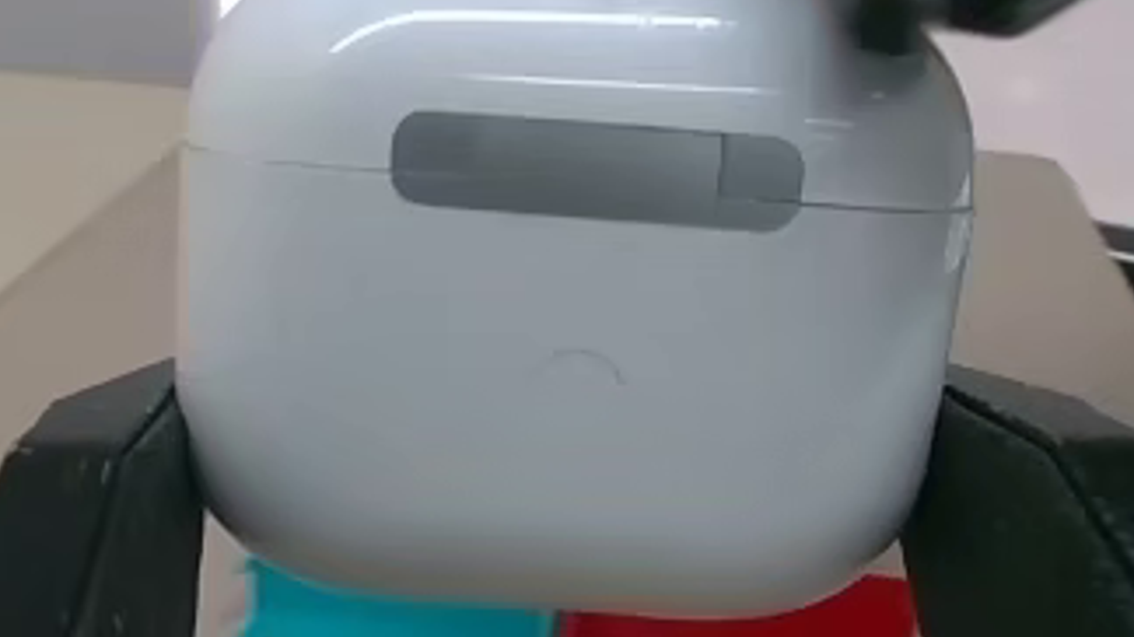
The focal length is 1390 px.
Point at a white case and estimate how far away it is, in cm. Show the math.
Position in the image: (572, 257)
Edge pixels: (182, 252), (954, 308)
Size in the image = sqrt((954 - 182)^2 + (308 - 252)^2) = 774 px
Actual size ≈ 4.8 cm
Depth = focal length * actual size / size in the image = 1390 * 4.8 / 774 = 8.6 cm
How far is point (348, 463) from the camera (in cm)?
8.8
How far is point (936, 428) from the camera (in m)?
0.096
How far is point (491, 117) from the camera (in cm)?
8.3
